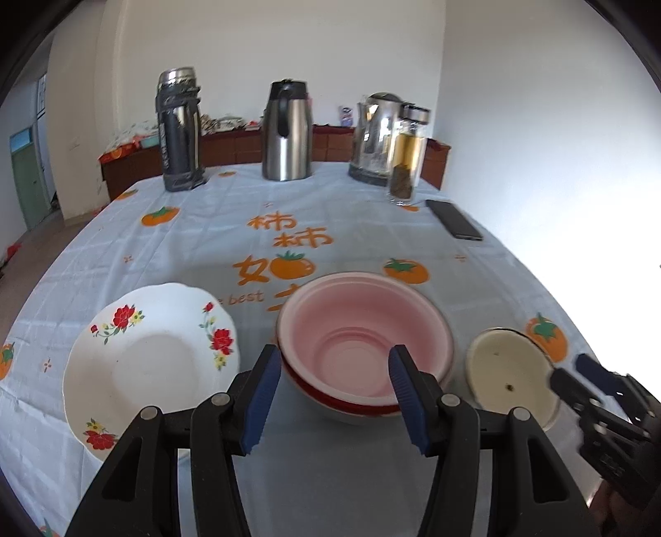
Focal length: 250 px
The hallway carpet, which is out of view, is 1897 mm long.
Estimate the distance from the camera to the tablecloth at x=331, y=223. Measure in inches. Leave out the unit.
16.2
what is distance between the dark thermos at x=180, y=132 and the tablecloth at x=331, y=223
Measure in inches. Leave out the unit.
17.5
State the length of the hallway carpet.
The hallway carpet is 1897 mm long.
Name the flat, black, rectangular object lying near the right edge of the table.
A mobile phone
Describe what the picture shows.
Black gripper jaws reach over a cloth-covered table set with dishes, with drink containers standing towards the back of it in a white-walled room.
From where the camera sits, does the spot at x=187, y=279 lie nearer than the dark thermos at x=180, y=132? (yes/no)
Yes
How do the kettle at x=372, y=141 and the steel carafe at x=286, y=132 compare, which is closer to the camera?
steel carafe
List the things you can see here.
There is a floral plate, a stack of bowls with a pink one on top, a cream enamel cup, a phone, several flasks and jugs, a glass bottle, a printed tablecloth and black gripper jaws.
